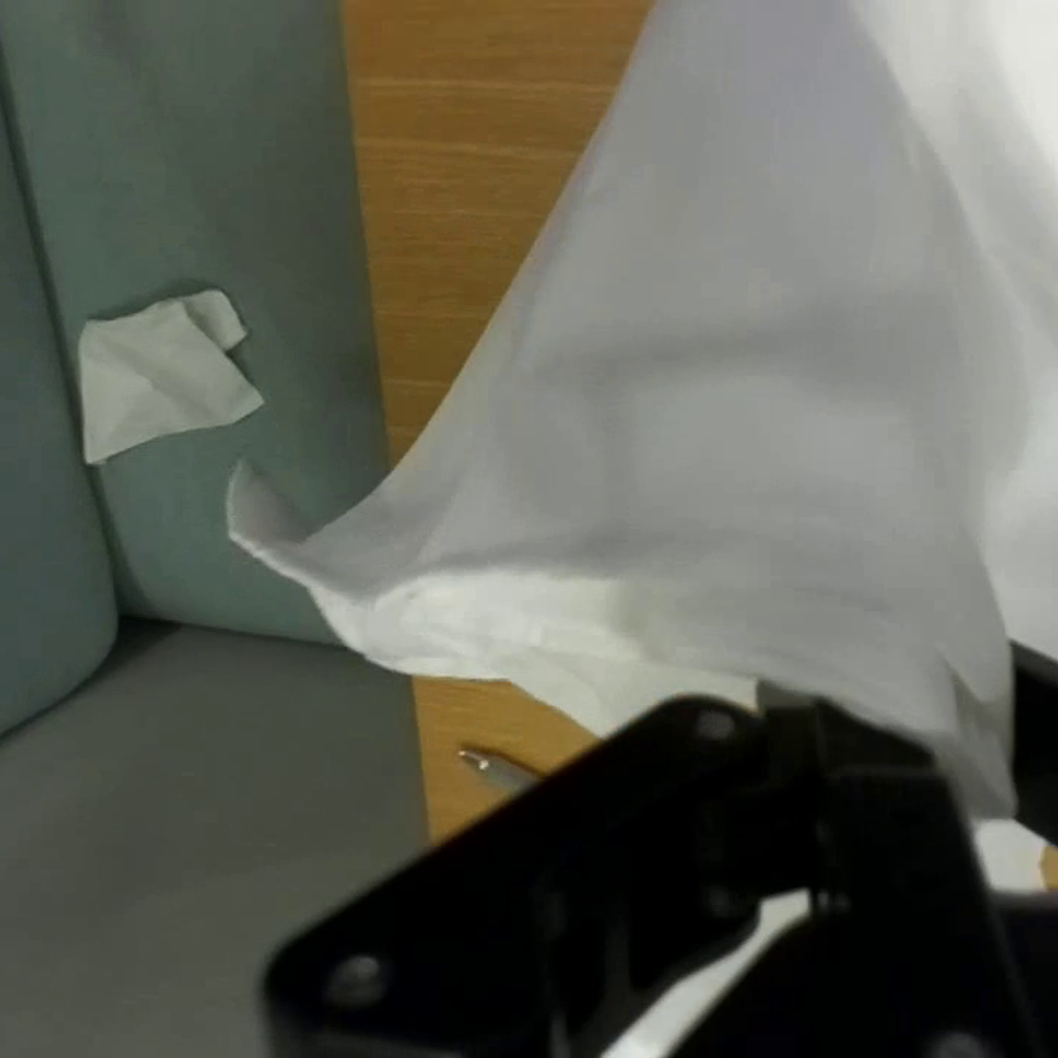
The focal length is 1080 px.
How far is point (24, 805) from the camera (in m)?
0.895
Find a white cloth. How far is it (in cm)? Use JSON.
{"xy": [163, 384], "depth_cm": 93.1}
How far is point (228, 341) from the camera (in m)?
0.901
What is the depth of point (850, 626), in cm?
14.9
